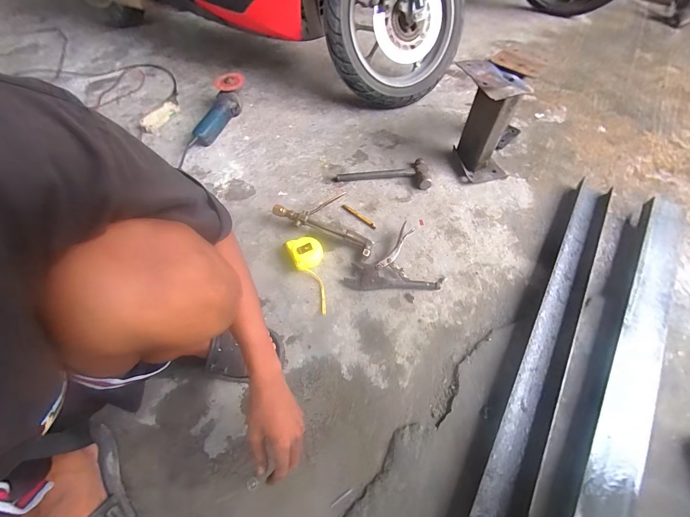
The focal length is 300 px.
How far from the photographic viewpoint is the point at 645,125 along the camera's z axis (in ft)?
3.238

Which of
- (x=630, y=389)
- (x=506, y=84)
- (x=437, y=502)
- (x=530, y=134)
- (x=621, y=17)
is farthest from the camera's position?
(x=621, y=17)

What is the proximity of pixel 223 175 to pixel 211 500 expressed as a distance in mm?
747

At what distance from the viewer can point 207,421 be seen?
0.537m

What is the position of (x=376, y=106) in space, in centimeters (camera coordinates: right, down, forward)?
(10.7, -52.1, 103.4)

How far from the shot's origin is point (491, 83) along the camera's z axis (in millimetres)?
717

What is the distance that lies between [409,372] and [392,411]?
81 millimetres

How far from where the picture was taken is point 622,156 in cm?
91.0

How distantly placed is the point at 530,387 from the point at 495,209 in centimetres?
45.2

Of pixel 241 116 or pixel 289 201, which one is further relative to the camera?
pixel 241 116

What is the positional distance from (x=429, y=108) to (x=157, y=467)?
118.3 cm

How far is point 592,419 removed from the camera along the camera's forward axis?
514 millimetres

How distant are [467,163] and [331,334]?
0.615 m

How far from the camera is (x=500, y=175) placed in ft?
2.865

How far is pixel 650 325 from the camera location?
23.26 inches

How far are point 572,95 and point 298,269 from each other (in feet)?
3.808

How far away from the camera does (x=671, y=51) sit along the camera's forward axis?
122.3cm

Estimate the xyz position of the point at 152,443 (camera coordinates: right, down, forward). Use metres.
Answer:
(-0.329, 0.315, 0.514)

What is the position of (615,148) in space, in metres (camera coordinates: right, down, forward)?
(0.833, -0.339, 0.928)

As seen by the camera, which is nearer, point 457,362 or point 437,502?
point 437,502

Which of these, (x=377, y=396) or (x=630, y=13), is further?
(x=630, y=13)

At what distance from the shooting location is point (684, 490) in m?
0.484

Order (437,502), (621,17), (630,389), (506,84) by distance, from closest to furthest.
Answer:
(437,502)
(630,389)
(506,84)
(621,17)
